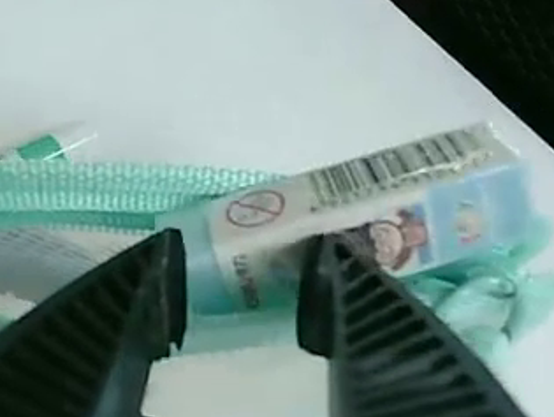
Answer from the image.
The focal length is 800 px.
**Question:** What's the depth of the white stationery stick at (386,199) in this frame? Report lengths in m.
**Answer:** About 0.150 m

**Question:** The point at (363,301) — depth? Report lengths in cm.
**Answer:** About 12.0 cm

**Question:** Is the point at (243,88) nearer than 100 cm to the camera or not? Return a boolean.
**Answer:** True

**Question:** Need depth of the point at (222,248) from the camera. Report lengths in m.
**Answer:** About 0.141 m

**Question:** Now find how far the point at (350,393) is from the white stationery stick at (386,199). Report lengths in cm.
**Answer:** About 5.6 cm

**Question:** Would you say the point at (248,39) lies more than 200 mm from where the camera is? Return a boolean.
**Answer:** True

